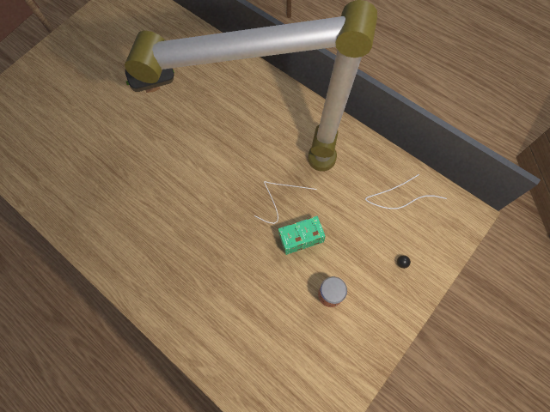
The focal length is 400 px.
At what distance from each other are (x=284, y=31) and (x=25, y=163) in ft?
3.60

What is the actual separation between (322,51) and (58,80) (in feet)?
3.27

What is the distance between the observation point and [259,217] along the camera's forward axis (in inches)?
50.23

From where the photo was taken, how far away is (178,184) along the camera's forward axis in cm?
133.1

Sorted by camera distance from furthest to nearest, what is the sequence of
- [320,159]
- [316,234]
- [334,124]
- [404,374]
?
[404,374] > [320,159] > [316,234] > [334,124]

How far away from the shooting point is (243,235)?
4.134ft

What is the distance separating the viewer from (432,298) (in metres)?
1.17

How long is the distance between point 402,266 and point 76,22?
5.087ft

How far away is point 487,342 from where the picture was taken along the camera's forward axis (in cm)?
174.3

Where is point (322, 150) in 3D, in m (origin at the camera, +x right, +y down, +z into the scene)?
(0.145, -0.168, 1.200)

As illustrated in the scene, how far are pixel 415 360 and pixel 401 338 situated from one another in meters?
0.71

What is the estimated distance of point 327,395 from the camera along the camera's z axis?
43.04 inches

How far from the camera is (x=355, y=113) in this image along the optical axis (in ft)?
4.83

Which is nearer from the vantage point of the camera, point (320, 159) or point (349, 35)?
point (349, 35)

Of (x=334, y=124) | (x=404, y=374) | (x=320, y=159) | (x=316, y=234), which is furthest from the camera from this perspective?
(x=404, y=374)

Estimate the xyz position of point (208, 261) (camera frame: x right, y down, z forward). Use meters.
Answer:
(-0.208, 0.173, 1.237)

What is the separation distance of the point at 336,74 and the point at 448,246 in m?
0.66

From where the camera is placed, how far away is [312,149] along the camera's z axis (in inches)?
47.63

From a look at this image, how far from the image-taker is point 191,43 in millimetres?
800

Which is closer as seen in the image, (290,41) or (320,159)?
(290,41)

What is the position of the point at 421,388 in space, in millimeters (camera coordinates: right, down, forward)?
(627, 781, 1694)

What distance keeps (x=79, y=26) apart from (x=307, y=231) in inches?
49.44
